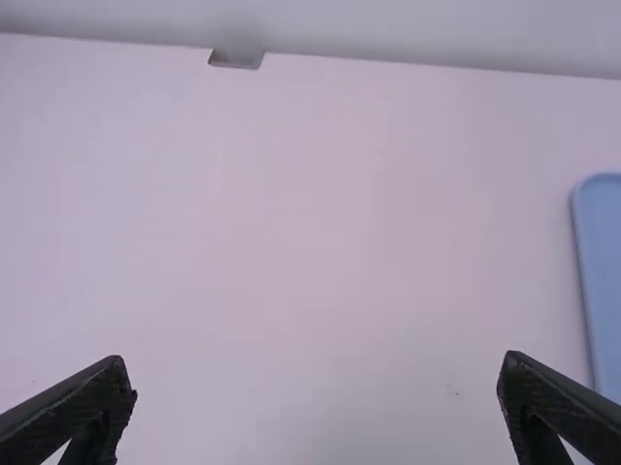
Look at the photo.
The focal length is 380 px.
From the end effector fingertips to the blue tray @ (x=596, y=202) it is 351 mm.
